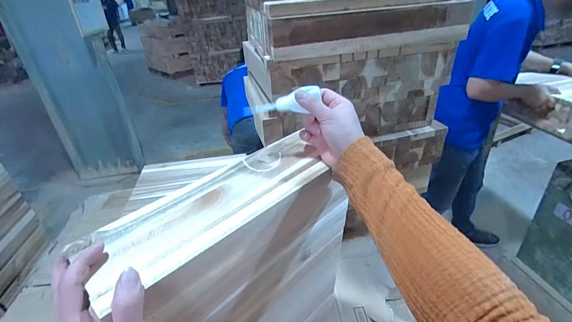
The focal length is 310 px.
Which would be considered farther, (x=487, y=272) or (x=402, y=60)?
(x=402, y=60)

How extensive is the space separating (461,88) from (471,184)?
58.6 cm

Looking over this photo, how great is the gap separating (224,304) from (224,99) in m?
1.665

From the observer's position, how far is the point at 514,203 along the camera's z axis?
86.83 inches

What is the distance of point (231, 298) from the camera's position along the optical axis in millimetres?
364

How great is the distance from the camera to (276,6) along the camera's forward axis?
1.559ft

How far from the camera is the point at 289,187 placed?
14.70 inches

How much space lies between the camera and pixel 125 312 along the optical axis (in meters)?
0.238

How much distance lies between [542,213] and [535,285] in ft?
1.214

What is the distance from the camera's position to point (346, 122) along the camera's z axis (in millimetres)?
380

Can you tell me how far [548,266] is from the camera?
1.484 m

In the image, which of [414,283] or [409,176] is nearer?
[414,283]

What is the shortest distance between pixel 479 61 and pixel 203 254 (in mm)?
1235

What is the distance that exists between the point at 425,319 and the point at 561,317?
1.685 m

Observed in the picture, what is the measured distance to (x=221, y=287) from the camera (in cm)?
34.2

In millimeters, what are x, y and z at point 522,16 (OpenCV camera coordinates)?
(756, -463, 982)

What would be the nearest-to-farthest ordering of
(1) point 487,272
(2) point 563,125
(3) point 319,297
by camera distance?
1. (1) point 487,272
2. (3) point 319,297
3. (2) point 563,125

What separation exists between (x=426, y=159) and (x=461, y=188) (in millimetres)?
869

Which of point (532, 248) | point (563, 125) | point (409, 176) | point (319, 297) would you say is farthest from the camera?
point (532, 248)

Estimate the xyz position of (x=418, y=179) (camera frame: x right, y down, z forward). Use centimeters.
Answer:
(34.6, 4.8, 80.1)

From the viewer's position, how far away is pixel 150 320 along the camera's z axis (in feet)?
0.912

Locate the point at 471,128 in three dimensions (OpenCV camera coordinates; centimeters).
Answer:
(76.1, -13.4, 126.1)

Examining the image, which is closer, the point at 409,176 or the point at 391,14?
the point at 391,14
